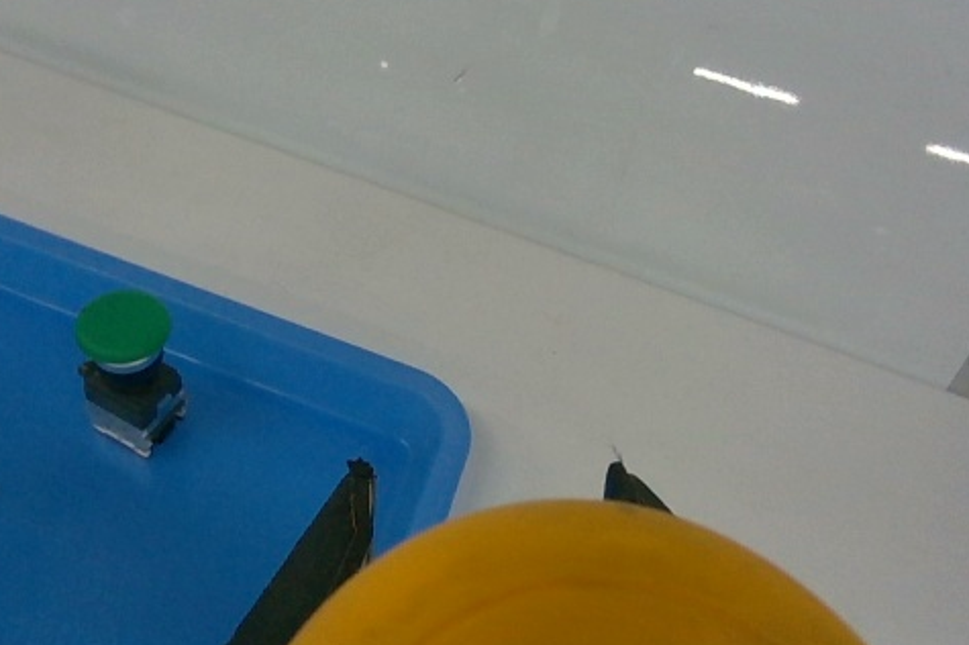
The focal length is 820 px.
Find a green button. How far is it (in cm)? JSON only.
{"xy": [123, 327], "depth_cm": 32.8}
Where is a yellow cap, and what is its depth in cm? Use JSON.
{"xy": [553, 641], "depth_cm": 6.5}
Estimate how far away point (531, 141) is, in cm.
51.9
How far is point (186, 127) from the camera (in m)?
0.541
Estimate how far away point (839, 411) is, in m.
0.466
